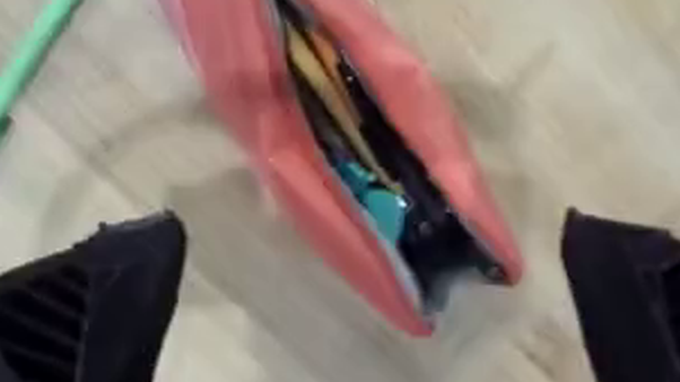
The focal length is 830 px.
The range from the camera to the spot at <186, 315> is 440 mm.
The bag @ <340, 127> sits 407 mm from the camera.
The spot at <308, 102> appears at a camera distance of 399 mm.
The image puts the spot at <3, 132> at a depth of 409 mm.
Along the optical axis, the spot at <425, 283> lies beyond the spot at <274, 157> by 61 mm.
